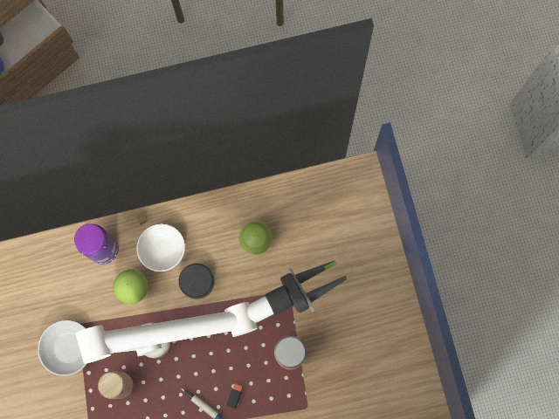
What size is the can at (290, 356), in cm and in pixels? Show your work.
Physical span ≈ 7.5 cm
Edge pixels: (290, 336), (290, 369)
Apparent span = 369 − 336 = 33 px
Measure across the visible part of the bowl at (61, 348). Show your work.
Physical span ≈ 12.8 cm
Edge pixels: (60, 321), (63, 375)
Apparent span = √((63 − 60)² + (375 − 321)²) = 54 px
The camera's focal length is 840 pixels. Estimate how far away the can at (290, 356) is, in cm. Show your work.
Distance from the camera = focal length × physical span / apparent span = 840 × 7.5 / 33 = 190.9 cm
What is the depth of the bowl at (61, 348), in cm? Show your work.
Distance from the camera = focal length × physical span / apparent span = 840 × 12.8 / 54 = 199.1 cm
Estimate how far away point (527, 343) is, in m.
2.950
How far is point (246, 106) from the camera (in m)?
2.186
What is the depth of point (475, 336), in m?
2.959
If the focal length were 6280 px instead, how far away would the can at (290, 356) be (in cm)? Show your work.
Distance from the camera = focal length × physical span / apparent span = 6280 × 7.5 / 33 = 1427.3 cm
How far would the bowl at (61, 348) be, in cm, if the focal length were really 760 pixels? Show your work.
Distance from the camera = focal length × physical span / apparent span = 760 × 12.8 / 54 = 180.1 cm
